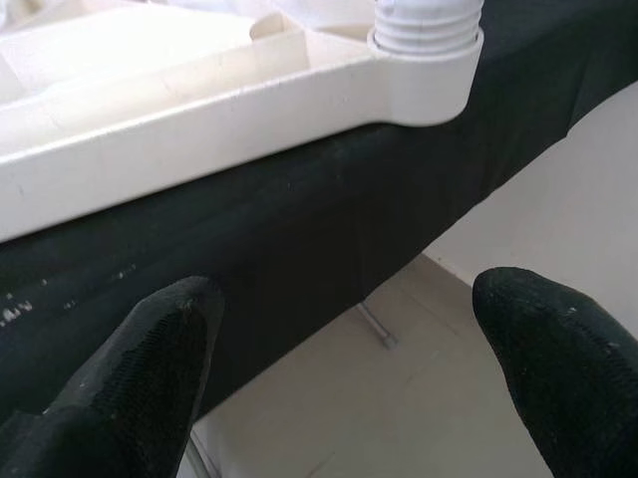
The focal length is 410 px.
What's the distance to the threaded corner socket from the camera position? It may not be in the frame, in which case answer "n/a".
Its depth is about 21 cm.
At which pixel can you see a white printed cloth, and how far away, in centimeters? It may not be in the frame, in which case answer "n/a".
n/a
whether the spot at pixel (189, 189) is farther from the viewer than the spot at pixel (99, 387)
Yes
